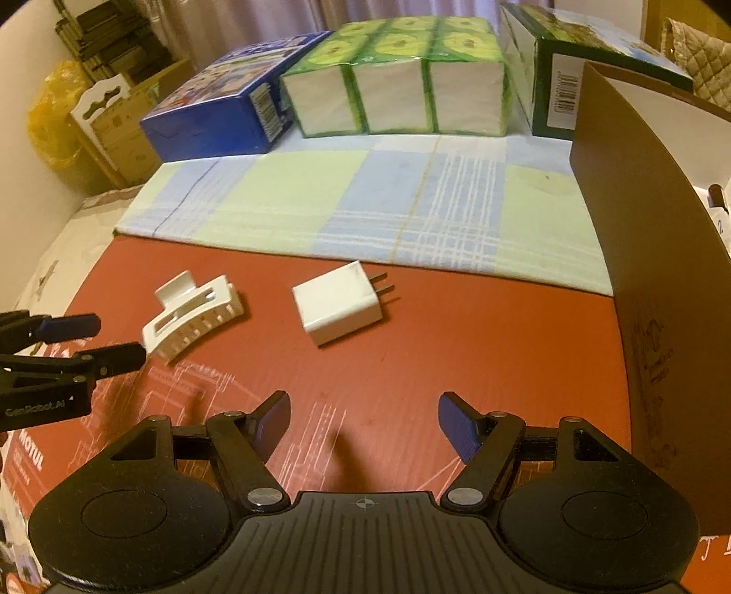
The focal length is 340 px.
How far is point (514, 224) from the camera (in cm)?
25.4
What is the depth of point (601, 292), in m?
0.209
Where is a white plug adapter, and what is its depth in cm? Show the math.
Pixel: (338, 302)
Opposite edges: (300, 318), (373, 287)
Span in pixels = sqrt((373 - 300)^2 + (318 - 287)^2) = 79 px
Physical span: about 5.2 cm
Depth = focal length * physical span / span in pixels = 340 * 5.2 / 79 = 22.4 cm
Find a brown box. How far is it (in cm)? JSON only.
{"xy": [643, 230], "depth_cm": 15.5}
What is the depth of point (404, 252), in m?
0.258
